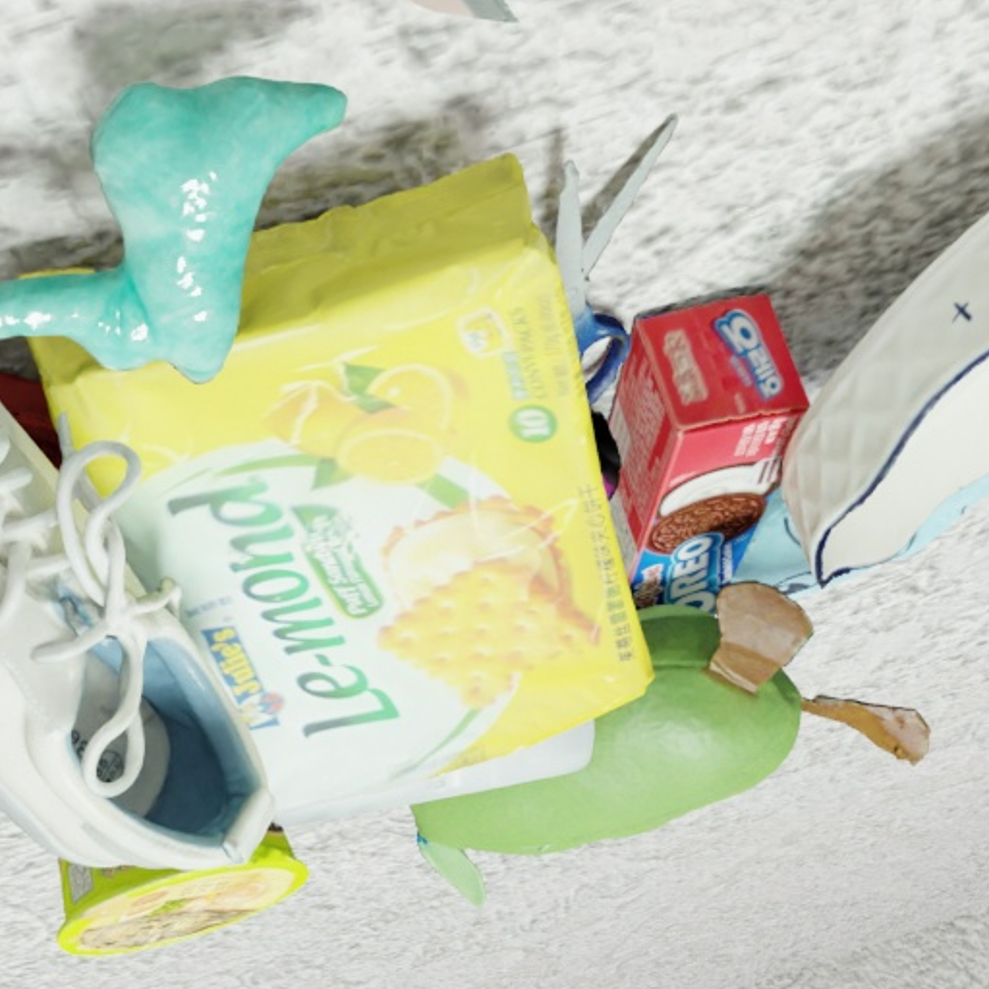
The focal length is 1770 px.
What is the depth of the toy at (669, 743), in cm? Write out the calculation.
Edge pixels: (433, 867), (915, 710)
Real size ≈ 23.0 cm
Size in the image = sqrt((915 - 433)^2 + (867 - 710)^2) = 507 px
Depth = focal length * real size / size in the image = 1770 * 23.0 / 507 = 80.3 cm
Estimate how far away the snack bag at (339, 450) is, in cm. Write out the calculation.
Edge pixels: (281, 224), (460, 795)
Real size ≈ 20.0 cm
Size in the image = sqrt((460 - 281)^2 + (795 - 224)^2) = 598 px
Depth = focal length * real size / size in the image = 1770 * 20.0 / 598 = 59.2 cm
